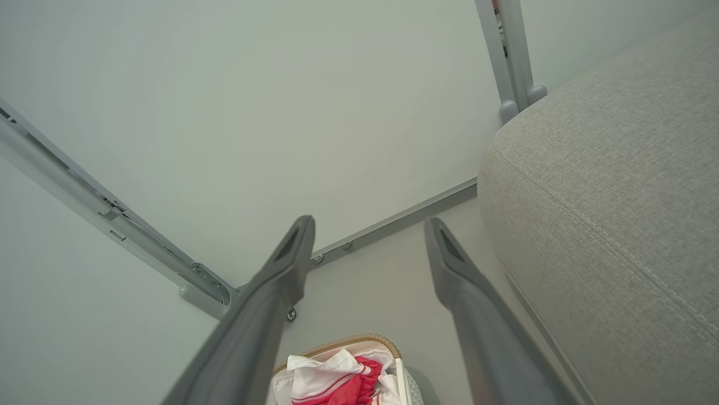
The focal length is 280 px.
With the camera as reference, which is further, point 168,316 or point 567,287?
point 168,316

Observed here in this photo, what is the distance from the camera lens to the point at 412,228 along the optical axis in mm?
819

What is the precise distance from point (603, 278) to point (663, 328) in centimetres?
4.8

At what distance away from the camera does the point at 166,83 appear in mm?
552

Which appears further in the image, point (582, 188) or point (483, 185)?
point (483, 185)

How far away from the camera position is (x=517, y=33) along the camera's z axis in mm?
546

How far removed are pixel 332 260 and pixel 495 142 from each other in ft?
2.117

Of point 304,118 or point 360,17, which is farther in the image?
point 304,118

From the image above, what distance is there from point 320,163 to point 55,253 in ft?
1.848

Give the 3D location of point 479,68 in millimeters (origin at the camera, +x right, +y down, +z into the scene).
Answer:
(259, -282, 579)

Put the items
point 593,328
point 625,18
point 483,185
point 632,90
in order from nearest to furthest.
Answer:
1. point 593,328
2. point 632,90
3. point 483,185
4. point 625,18

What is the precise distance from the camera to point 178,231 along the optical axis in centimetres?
76.8

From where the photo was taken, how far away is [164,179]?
0.677 meters

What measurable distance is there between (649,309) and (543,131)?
209 millimetres

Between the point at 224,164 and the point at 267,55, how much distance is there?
277 millimetres

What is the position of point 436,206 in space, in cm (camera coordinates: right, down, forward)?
(23.3, 1.6, 82.2)

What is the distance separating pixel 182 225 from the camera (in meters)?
0.756

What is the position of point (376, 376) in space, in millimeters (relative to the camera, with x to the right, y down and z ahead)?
(29, 293, 456)

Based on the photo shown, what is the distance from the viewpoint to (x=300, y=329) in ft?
2.445

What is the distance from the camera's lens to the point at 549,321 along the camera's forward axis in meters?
0.328

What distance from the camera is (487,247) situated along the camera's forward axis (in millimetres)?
639

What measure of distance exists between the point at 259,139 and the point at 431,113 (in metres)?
0.401

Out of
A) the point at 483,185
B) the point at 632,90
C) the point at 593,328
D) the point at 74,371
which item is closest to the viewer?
the point at 593,328
